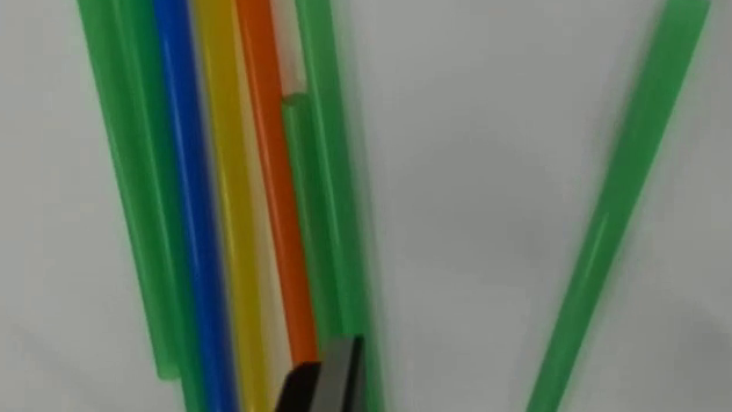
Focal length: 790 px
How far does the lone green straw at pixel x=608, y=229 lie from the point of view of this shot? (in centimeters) About 18.2 cm from the camera.
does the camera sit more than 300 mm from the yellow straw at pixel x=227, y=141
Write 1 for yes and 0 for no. 0
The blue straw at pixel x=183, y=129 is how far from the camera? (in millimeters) Its depth is about 205 mm.
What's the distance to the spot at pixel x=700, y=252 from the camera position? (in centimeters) It's about 17.8 cm away.
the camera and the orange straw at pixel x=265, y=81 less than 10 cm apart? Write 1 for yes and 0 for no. 0
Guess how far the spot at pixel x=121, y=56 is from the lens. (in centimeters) Somewhere near 20.5 cm.
